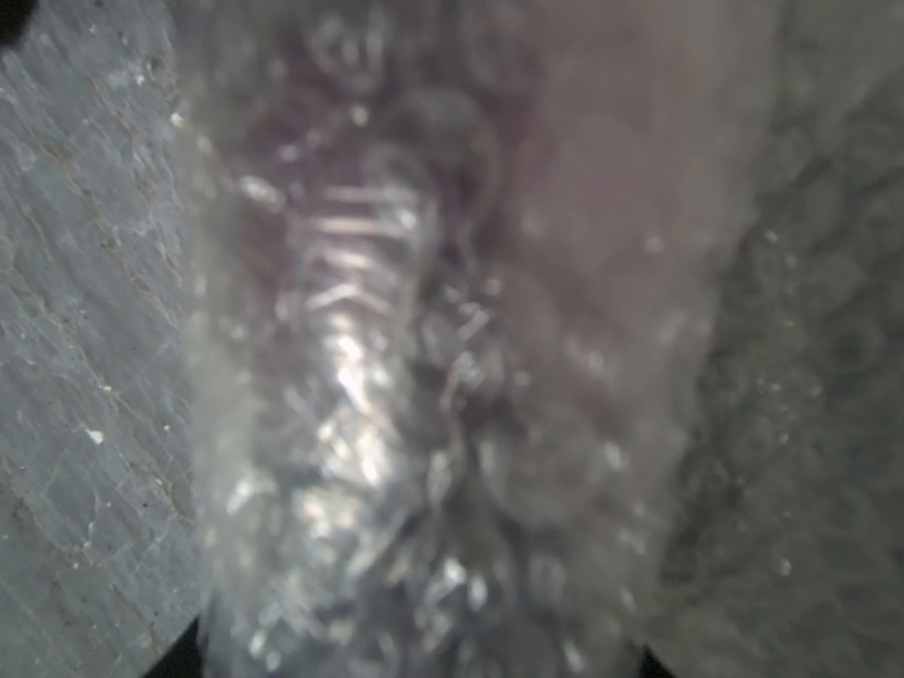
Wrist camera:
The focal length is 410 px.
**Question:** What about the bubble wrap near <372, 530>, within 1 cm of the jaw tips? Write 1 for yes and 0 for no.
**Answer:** 0

